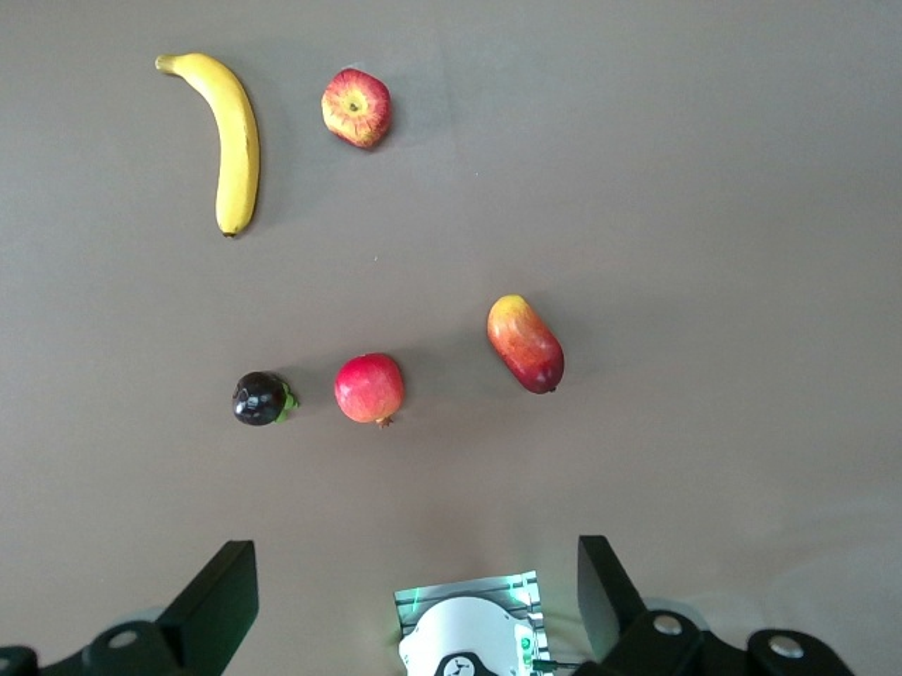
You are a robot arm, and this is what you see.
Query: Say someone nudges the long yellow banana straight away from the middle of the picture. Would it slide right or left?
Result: left
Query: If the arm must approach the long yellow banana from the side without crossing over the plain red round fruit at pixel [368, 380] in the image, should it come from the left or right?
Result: left
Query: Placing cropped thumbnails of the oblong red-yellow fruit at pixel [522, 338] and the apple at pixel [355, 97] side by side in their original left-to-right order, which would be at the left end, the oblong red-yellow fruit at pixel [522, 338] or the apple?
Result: the apple
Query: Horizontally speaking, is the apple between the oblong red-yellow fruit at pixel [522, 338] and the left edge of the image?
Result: yes
